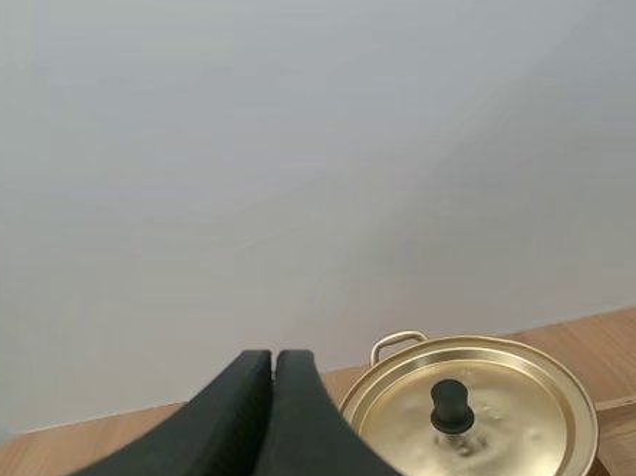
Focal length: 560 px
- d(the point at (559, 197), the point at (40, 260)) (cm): 47.5
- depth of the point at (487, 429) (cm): 34.5
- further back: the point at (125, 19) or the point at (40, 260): point at (40, 260)
